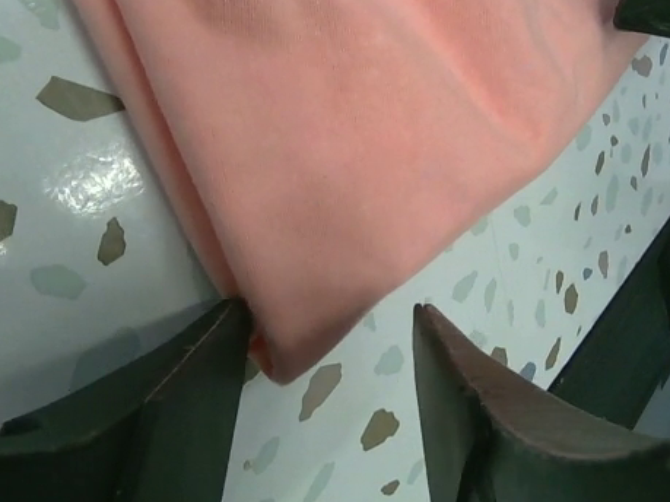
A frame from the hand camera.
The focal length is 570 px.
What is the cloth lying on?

a speckled terrazzo-like surface

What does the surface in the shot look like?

It's a glossy pale surface with scattered brown and grey-green flecks.

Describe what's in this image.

A wrist-camera view of dark gripper fingers at the corner of a folded pinkish-orange cloth on a speckled, shiny surface.

Looking at this photo, is the point near (351,56) or the spot at pixel (513,385) farther from where the picture was taken?

the point near (351,56)

What's the difference between how far the spot at pixel (513,172) is and how far the spot at pixel (251,56) is from the camera?

It's 6.2 cm deeper.

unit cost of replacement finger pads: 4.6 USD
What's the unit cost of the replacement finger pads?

The replacement finger pads cost 4.6 USD each.

